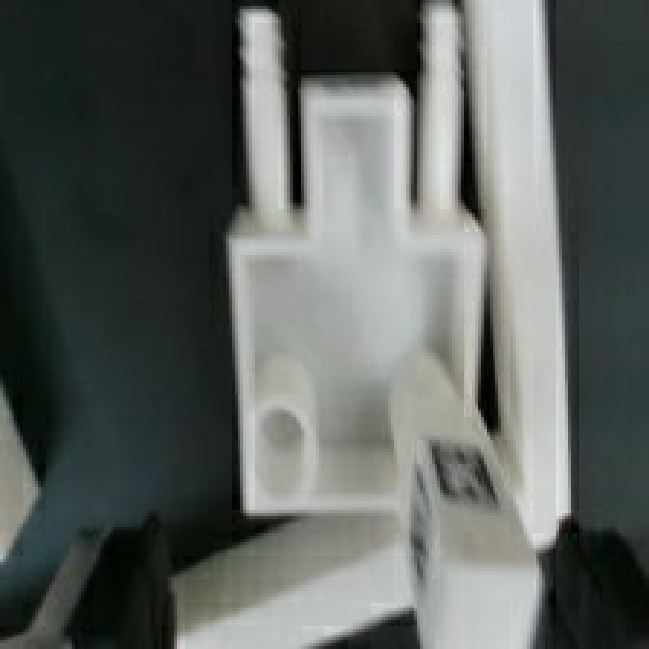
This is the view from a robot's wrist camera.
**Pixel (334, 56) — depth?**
The camera is separated from pixel (334, 56) by 19 centimeters.

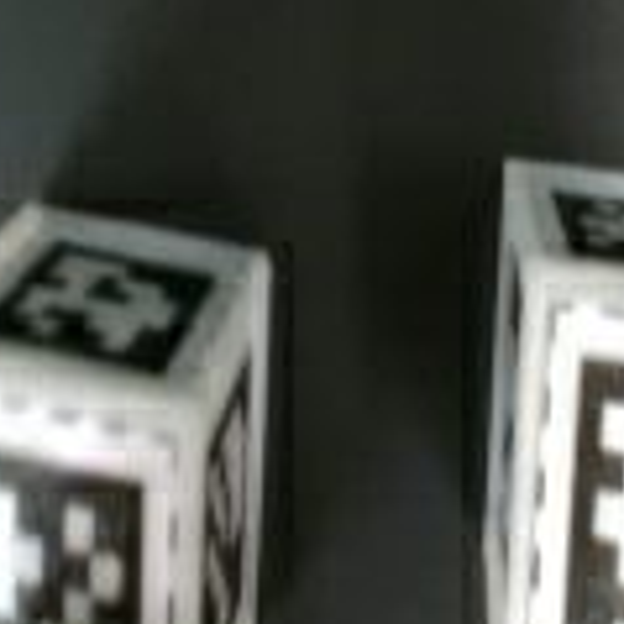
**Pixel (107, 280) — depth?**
The camera is separated from pixel (107, 280) by 10 centimeters.

